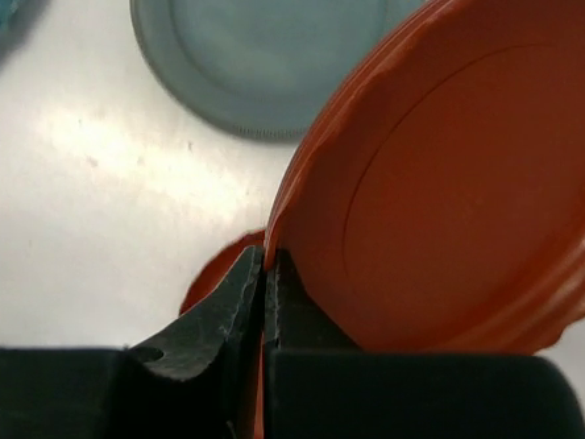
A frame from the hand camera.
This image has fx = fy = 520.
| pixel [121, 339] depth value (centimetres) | 38.6 |
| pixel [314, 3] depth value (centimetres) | 38.6 |
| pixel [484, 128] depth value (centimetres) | 16.2 |
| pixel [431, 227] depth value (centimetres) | 17.7 |
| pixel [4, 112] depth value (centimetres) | 39.2 |
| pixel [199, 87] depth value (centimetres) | 37.9 |
